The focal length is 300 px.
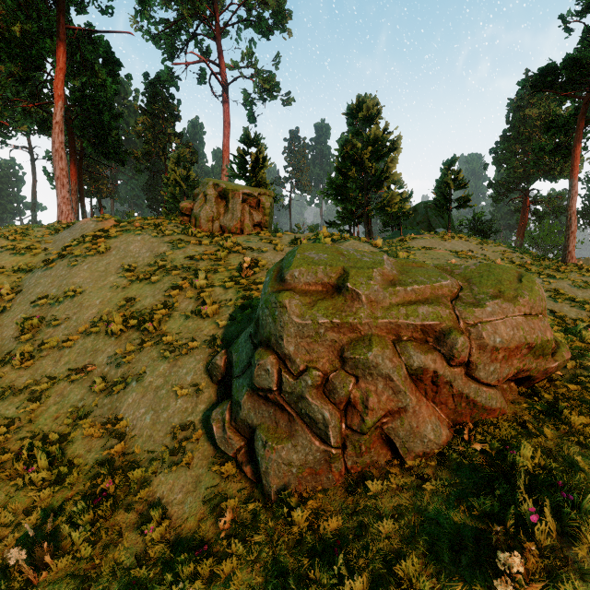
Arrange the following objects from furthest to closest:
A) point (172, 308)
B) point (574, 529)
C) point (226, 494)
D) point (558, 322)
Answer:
point (558, 322) > point (172, 308) > point (226, 494) > point (574, 529)

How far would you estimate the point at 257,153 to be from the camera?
15289 mm

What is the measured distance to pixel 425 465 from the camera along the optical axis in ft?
14.5

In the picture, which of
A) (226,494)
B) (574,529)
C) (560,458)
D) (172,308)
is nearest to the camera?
(574,529)

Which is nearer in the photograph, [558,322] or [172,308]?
[172,308]

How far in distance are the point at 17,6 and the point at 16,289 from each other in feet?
92.5

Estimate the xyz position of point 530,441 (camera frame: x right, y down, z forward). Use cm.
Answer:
(340, 211, 426)

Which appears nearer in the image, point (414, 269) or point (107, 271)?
point (414, 269)

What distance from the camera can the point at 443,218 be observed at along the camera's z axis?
106 ft

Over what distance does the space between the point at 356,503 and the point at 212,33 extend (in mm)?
64611

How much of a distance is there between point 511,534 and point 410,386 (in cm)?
188

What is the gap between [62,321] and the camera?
8.91 meters

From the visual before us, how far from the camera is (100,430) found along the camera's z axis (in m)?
6.17

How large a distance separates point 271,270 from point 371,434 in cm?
326

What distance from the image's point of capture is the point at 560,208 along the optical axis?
53062 millimetres

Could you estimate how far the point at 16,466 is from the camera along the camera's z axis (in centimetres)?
568

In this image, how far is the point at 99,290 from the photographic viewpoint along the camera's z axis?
9.72m

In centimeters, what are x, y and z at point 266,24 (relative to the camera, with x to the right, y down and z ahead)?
(-410, -3950, 4306)

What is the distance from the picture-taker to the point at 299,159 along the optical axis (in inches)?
3002

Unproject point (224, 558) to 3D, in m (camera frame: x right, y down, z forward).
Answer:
(-0.99, 3.71, 4.16)

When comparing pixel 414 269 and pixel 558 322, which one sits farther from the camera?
pixel 558 322

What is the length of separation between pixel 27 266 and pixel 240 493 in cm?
1301

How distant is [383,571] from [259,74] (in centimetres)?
5403
